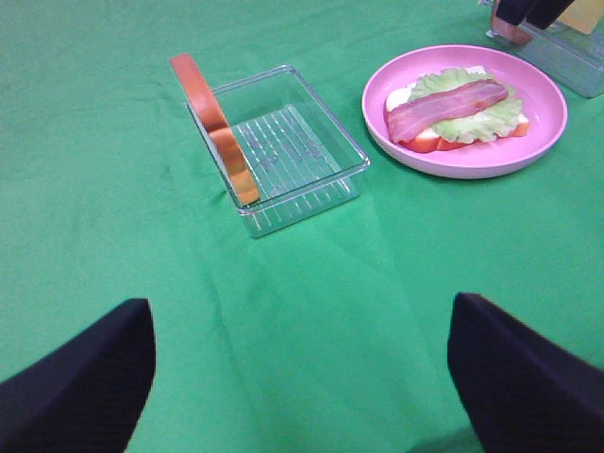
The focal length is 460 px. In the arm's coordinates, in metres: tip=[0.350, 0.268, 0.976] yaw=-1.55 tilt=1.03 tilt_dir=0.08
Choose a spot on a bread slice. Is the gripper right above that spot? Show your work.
Bread slice: pixel (212, 127)
Spot straight below the gripper: below the image
Error right in the image ≈ -0.085 m
Error up in the image ≈ 0.246 m
Image right, in the arm's axes = (cos(yaw), sin(yaw)) = (cos(-1.55), sin(-1.55)) = (0.021, -1.000)
Image up, in the arm's axes = (-sin(yaw), cos(yaw)) = (1.000, 0.021)
Move = error right × image right + error up × image up = -0.085 × (0.021, -1.000) + 0.246 × (1.000, 0.021) = (0.244, 0.090) m
Target = tip + move = (0.350, 0.268) + (0.244, 0.090) = (0.594, 0.358) m
Length of the move = √(0.244² + 0.090²) = 0.260 m
Lined up (within 0.02 m)? 0.260 ≥ 0.02, so no
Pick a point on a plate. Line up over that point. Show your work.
Plate: pixel (547, 142)
Spot straight below the gripper: below the image
Error right in the image ≈ 0.228 m
Error up in the image ≈ 0.286 m
Image right, in the arm's axes = (cos(yaw), sin(yaw)) = (cos(-1.55), sin(-1.55)) = (0.021, -1.000)
Image up, in the arm's axes = (-sin(yaw), cos(yaw)) = (1.000, 0.021)
Move = error right × image right + error up × image up = 0.228 × (0.021, -1.000) + 0.286 × (1.000, 0.021) = (0.291, -0.222) m
Target = tip + move = (0.350, 0.268) + (0.291, -0.222) = (0.641, 0.046) m
Length of the move = √(0.291² + (-0.222)²) = 0.366 m
Lined up to begin with (within 0.02 m)? 0.366 ≥ 0.02, so no
